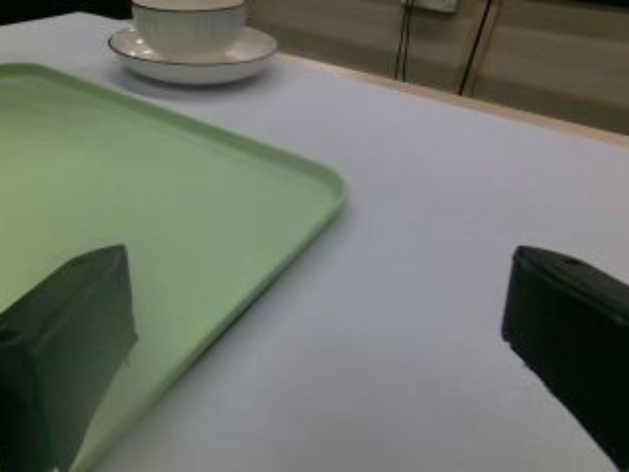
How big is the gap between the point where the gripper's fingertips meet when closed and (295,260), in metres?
0.12

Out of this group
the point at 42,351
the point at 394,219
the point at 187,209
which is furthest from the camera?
the point at 394,219

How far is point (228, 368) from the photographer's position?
175 millimetres

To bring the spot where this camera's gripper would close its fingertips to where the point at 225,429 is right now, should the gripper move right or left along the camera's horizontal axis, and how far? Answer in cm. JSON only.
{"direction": "left", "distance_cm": 3.3}

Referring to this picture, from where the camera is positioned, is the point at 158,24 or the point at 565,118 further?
the point at 565,118

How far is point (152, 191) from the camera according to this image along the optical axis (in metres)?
0.26

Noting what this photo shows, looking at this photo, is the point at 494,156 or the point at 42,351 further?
the point at 494,156

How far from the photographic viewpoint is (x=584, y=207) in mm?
310

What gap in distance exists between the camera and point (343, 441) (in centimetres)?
15.8

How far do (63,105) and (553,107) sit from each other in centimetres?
143.8

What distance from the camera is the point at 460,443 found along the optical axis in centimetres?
16.3

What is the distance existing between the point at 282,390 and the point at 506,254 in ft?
0.53

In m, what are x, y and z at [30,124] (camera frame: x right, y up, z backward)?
(-0.223, 0.087, -0.316)

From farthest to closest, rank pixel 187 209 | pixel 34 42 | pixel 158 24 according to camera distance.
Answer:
pixel 34 42
pixel 158 24
pixel 187 209

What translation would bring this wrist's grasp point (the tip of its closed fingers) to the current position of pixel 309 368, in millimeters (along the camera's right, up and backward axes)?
(-2, -49, -68)

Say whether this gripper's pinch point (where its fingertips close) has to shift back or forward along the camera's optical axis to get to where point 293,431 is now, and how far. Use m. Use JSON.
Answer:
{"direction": "forward", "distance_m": 0.046}

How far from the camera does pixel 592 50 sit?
4.157 feet

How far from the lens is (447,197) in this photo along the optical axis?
30.2cm

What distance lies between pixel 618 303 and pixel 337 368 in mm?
126

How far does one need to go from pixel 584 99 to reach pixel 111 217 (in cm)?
148.8

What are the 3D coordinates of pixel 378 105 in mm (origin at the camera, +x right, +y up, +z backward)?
(62, 129, -426)

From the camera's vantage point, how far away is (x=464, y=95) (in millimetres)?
1473

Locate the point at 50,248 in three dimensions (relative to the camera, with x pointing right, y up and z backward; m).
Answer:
(-0.139, -0.007, -0.214)

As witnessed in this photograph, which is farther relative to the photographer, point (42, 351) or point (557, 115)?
point (557, 115)

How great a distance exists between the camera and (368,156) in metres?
0.34

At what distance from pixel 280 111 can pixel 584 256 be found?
263 mm

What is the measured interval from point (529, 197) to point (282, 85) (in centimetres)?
26.2
